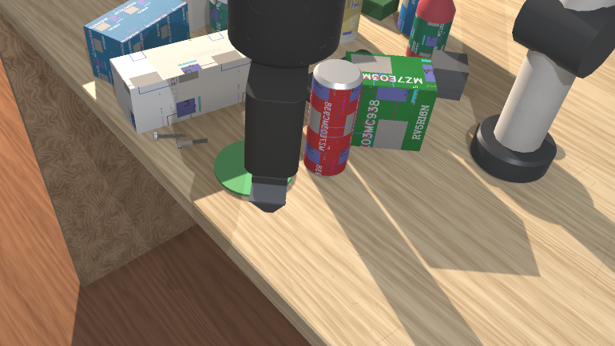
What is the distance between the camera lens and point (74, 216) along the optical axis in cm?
135.2

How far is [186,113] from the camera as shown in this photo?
27.98 inches

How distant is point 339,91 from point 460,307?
0.246 meters

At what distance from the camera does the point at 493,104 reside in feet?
2.624

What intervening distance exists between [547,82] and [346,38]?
35.1 cm

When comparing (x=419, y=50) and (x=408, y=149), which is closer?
(x=408, y=149)

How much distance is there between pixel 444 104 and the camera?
790 mm

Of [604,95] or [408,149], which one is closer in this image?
[408,149]

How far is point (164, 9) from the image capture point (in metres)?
0.758

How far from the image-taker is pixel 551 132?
2.511 feet

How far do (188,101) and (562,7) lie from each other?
0.430 meters

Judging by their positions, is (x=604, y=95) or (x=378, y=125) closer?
(x=378, y=125)

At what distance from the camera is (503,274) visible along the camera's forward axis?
1.927ft

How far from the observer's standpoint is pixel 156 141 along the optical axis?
0.684 meters

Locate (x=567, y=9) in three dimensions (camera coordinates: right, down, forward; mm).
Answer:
(254, -160, 559)

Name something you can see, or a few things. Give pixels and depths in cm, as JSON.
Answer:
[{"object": "block", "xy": [379, 2], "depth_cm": 92.6}, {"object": "can", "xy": [331, 116], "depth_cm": 59.8}, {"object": "box", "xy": [135, 29], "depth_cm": 71.5}]

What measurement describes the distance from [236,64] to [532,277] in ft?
1.387

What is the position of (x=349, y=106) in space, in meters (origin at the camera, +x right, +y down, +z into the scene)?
(0.044, -0.070, 0.593)
